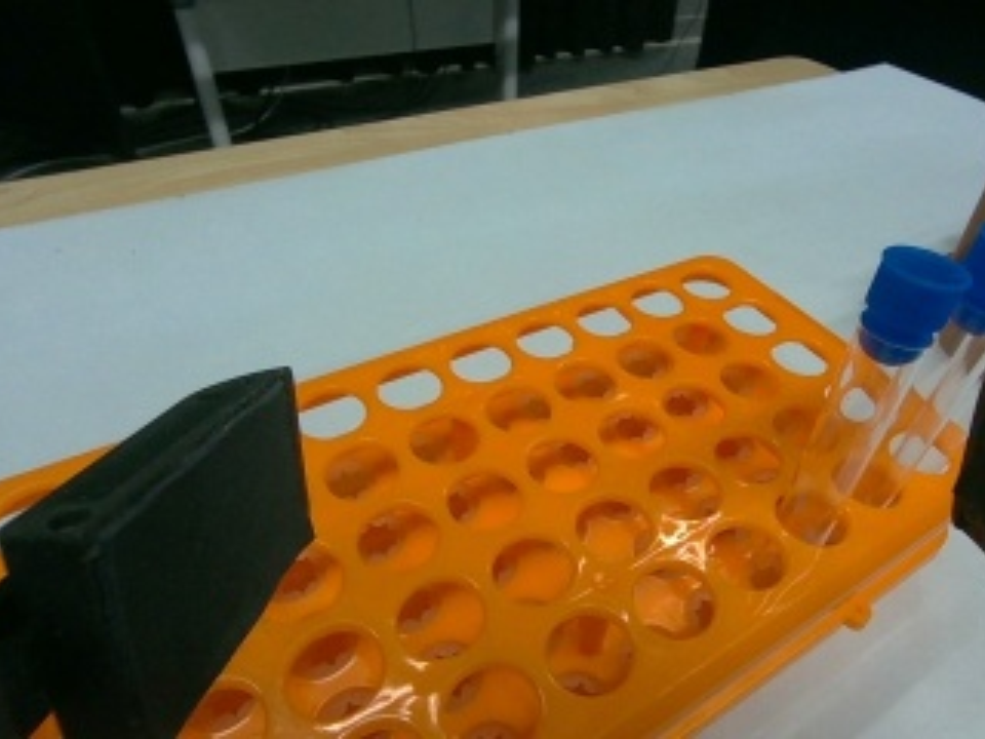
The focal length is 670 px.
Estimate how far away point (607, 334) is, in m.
0.233
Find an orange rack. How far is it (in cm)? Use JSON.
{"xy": [555, 583], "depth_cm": 15.1}
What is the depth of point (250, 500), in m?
0.073
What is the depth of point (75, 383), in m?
0.245
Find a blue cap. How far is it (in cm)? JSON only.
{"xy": [921, 281], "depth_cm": 12.1}
